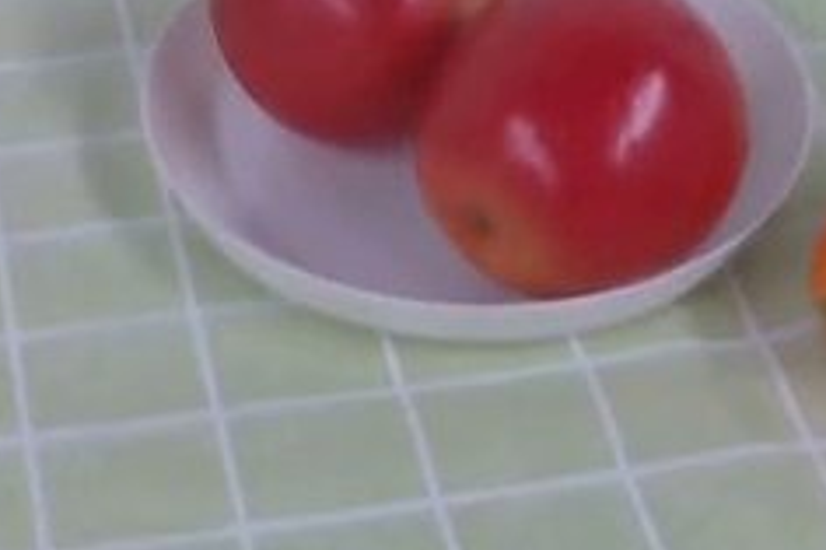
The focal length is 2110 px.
is the red apple @ (582, 141) thinner than 4 cm across
Reply YES or NO. Answer: NO
